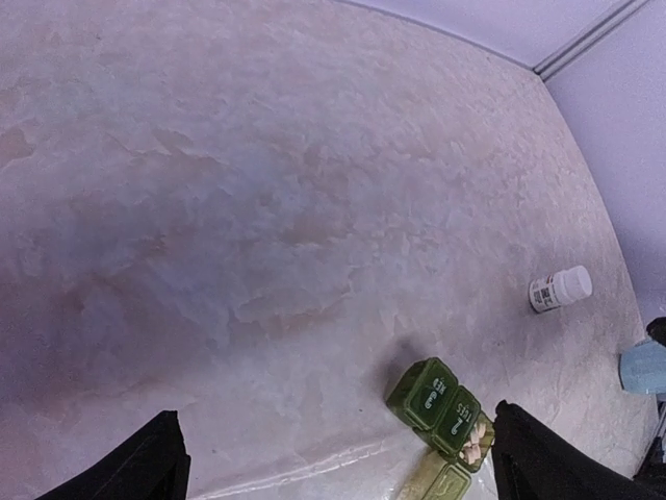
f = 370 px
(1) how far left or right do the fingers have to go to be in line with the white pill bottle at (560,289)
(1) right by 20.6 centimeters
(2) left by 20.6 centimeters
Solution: (1) right by 20.6 centimeters
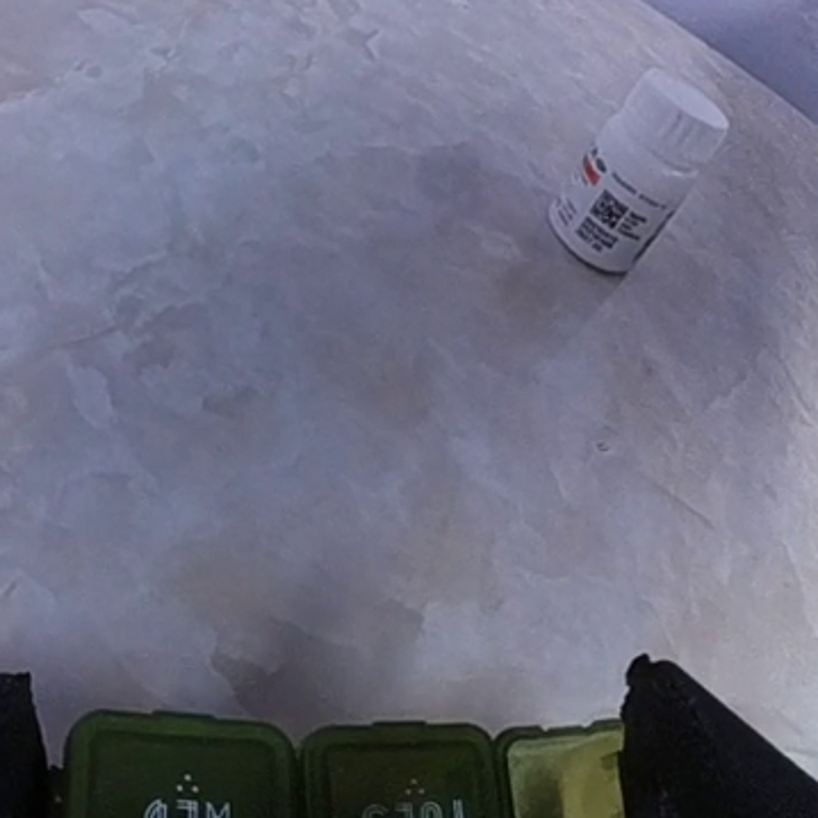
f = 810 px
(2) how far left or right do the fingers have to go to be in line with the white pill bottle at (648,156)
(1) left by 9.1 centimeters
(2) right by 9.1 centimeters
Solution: (2) right by 9.1 centimeters
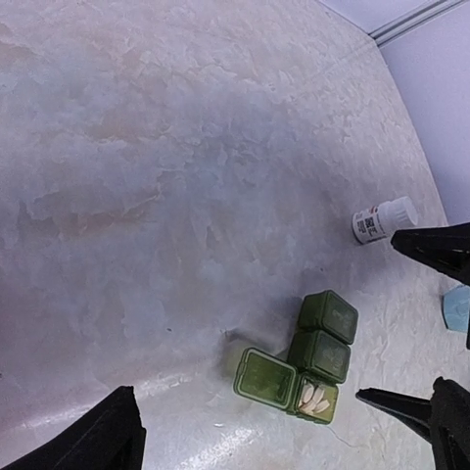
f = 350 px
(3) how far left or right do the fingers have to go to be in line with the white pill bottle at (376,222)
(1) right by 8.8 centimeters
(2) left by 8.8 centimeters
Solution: (1) right by 8.8 centimeters
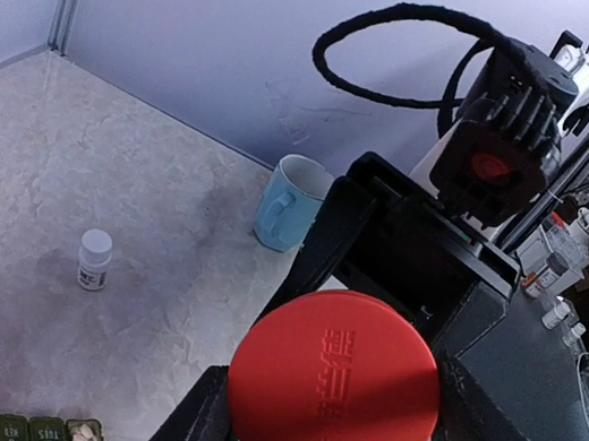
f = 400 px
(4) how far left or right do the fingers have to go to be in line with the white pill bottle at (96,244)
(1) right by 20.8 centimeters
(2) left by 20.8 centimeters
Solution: (2) left by 20.8 centimeters
